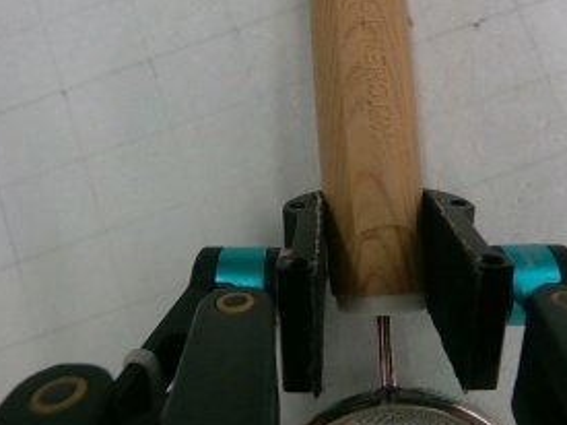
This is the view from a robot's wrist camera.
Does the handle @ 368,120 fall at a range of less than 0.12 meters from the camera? Yes.
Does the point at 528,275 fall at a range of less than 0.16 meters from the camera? Yes.
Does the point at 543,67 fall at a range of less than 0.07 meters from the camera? No.
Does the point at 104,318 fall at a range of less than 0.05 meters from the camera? No.
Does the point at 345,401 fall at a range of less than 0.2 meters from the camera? Yes.
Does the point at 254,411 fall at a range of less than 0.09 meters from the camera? Yes.
